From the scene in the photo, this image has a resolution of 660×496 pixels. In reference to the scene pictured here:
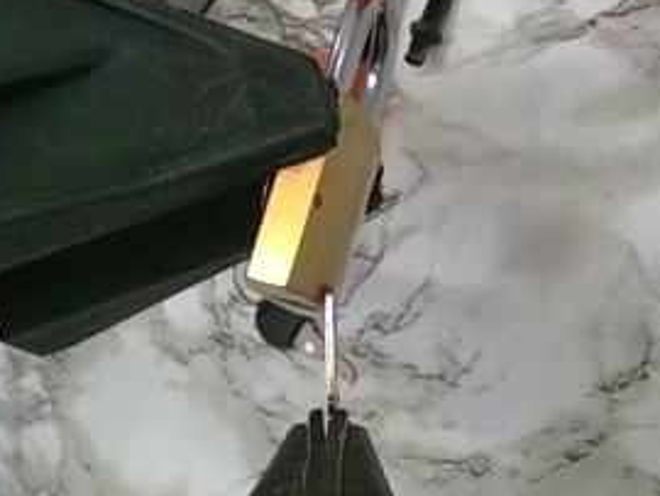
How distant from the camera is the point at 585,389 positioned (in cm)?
23.3

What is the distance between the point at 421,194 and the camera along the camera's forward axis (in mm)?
299

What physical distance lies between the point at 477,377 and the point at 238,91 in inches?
5.56

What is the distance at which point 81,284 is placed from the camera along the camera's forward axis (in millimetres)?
183

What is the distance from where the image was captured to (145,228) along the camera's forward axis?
7.19 inches

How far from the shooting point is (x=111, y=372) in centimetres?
40.8

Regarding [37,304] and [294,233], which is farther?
[37,304]

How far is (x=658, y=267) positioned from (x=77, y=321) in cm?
13.5

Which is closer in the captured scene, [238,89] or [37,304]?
[238,89]

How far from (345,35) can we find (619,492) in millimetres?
129

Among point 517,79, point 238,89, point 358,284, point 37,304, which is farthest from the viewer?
point 358,284

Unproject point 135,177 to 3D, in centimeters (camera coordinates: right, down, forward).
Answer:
(-2.8, -1.0, 14.1)

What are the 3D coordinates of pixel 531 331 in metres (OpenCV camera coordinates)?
(0.053, 0.022, 0.251)

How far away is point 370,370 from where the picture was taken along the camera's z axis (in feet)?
0.957

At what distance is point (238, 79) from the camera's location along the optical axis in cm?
14.3

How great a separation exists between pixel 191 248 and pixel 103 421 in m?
0.240

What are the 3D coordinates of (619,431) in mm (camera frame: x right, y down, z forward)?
(69, 43, 222)

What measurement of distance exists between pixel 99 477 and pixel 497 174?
8.46 inches

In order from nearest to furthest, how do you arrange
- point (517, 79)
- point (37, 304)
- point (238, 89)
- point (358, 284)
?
point (238, 89) → point (37, 304) → point (517, 79) → point (358, 284)

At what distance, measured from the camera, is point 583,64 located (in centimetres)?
26.6

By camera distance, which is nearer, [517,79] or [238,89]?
[238,89]

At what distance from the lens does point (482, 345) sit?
0.858 feet

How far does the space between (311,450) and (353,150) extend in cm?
4.7
